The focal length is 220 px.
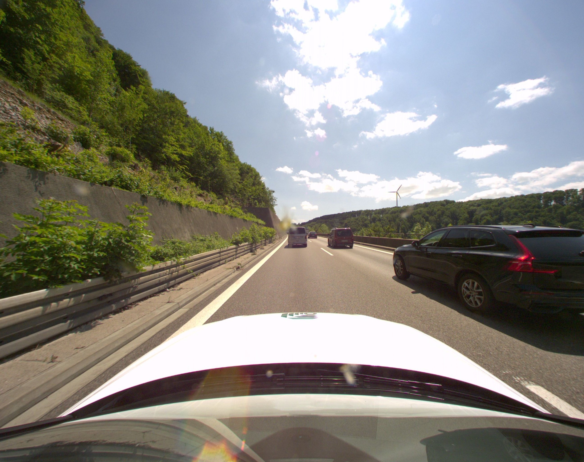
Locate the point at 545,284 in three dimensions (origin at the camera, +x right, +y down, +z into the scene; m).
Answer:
(3.36, 0.72, 2.94)

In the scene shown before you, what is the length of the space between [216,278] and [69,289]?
3799 mm

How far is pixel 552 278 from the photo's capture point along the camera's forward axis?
9.51ft

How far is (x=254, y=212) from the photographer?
39.2 metres

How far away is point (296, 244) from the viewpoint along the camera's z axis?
65.9 ft

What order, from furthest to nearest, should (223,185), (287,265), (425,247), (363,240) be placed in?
(223,185) → (363,240) → (287,265) → (425,247)

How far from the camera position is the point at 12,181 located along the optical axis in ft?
13.5

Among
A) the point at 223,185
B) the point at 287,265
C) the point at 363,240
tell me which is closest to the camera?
the point at 287,265

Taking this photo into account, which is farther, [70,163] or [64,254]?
[70,163]

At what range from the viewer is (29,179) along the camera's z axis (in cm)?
443

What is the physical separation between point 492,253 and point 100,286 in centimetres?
654

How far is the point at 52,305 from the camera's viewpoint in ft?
9.17

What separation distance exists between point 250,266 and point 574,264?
8.97 meters

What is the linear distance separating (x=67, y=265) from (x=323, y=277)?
5.88 m

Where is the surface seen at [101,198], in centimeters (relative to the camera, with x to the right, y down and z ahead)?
(-536, -85, 600)

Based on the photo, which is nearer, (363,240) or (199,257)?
(199,257)

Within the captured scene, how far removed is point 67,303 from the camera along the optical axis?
9.77ft

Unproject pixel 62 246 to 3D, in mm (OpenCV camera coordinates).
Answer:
(-3601, 253, 3369)

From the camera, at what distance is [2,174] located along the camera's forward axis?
4.00m

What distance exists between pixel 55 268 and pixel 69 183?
10.9 feet

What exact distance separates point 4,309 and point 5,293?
27.1 inches

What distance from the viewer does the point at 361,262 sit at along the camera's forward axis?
420 inches

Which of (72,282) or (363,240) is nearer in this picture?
(72,282)
